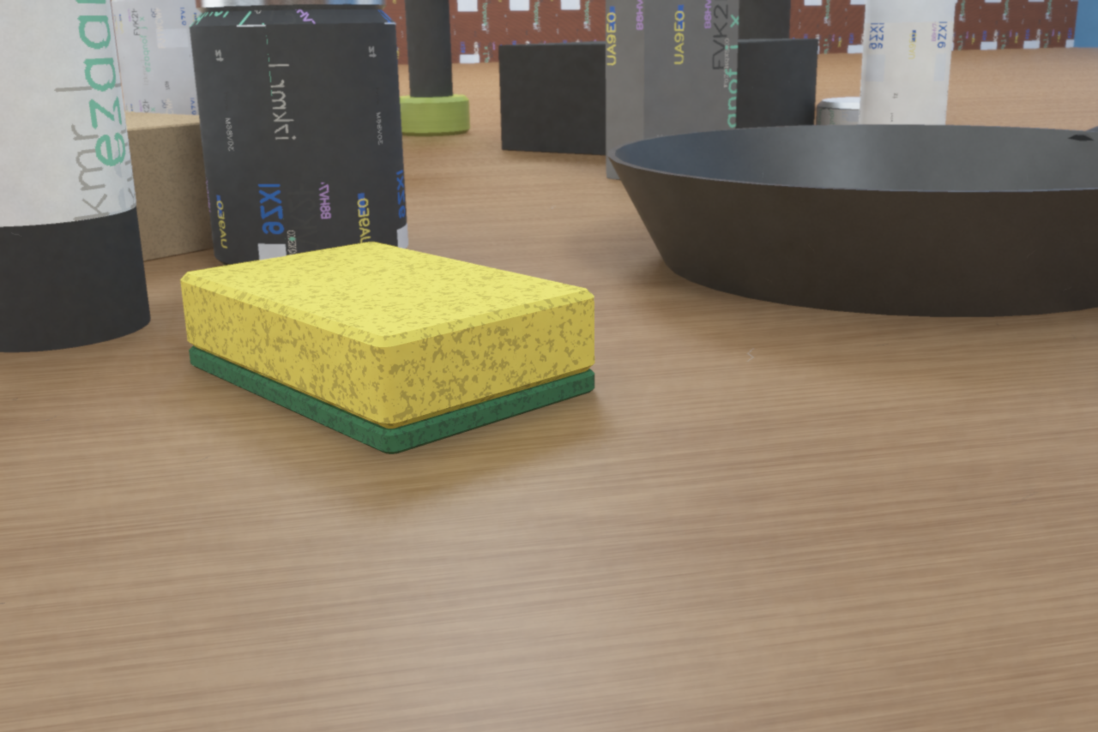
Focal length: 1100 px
Q: Please tell me whether the sponge seen at column 391, row 340 or the jar seen at column 299, row 125 is farther from the camera.
A: The jar.
Q: I want the one farther from the camera, the surface at column 732, row 71 or the surface at column 773, row 476.
A: The surface at column 732, row 71.
Q: whether the surface at column 801, row 161 is farther from the viewer than the surface at column 537, row 114
A: Nope.
Q: Seen from the camera, which is farther off, the surface at column 361, row 245 or the surface at column 833, row 164?
A: The surface at column 833, row 164.
